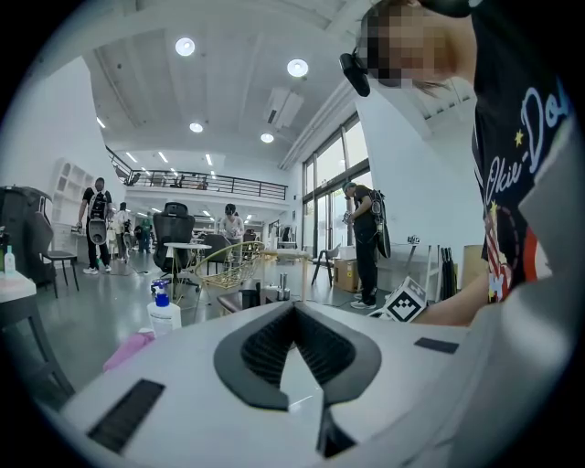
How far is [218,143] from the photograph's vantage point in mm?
5083

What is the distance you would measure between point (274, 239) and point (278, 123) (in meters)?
4.739

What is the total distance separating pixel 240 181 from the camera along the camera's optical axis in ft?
19.457

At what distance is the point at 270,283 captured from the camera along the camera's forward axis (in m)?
2.313

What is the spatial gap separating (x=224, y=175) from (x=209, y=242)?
5.050 m

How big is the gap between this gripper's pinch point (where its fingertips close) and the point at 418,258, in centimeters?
228.2

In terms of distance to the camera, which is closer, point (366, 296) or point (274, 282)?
point (366, 296)

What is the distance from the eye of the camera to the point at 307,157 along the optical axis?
5652 millimetres

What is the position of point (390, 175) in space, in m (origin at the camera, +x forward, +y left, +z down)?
(2.045, -1.779, -0.951)

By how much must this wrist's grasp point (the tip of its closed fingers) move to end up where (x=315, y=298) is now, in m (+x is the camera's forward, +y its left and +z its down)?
(1.645, -0.336, 0.898)

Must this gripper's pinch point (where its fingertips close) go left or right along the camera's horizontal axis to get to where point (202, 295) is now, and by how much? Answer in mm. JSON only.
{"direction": "left", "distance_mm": 1196}

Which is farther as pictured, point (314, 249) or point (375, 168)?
point (314, 249)

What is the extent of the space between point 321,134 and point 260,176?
133.94 inches

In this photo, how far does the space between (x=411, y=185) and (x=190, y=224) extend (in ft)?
10.520

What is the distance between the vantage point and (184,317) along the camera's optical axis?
978 mm

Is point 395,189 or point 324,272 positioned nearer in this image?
point 395,189

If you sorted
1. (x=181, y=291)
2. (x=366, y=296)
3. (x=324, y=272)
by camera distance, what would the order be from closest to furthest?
1. (x=366, y=296)
2. (x=181, y=291)
3. (x=324, y=272)

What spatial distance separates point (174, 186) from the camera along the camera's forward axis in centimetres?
483.2

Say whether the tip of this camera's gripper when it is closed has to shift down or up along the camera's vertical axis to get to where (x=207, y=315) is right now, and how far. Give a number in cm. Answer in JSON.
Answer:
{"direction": "down", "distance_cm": 80.2}

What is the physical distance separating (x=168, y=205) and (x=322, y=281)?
9.063ft

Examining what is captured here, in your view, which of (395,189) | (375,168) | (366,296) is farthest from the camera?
(375,168)

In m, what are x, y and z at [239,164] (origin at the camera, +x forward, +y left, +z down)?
(5.966, 2.410, -3.104)

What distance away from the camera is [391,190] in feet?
6.697

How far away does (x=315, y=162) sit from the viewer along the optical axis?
508.1 centimetres

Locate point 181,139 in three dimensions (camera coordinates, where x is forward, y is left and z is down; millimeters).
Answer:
(4355, 4708, -3884)

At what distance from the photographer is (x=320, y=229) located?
4522mm

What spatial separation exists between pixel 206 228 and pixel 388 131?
24.728 feet
